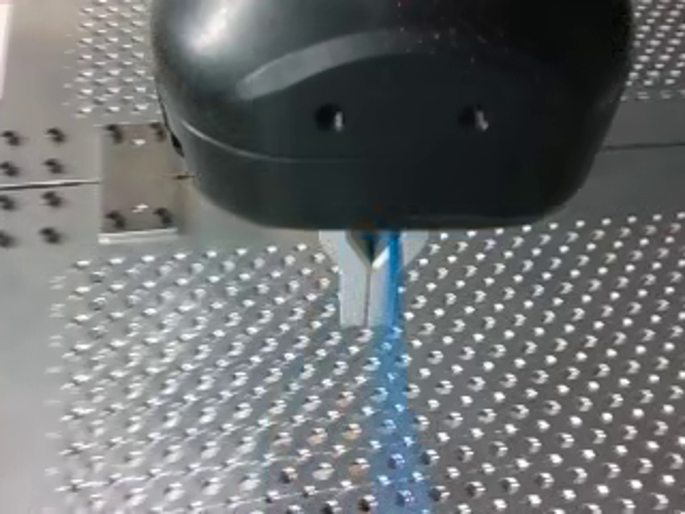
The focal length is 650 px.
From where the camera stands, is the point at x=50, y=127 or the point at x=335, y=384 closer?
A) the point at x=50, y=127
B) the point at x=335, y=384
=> B)
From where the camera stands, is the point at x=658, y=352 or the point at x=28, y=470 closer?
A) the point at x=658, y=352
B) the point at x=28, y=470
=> B)
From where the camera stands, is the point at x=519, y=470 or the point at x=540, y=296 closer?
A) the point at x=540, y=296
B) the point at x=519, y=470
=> B)
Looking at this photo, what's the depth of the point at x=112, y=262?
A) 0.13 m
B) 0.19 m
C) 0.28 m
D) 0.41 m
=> D)
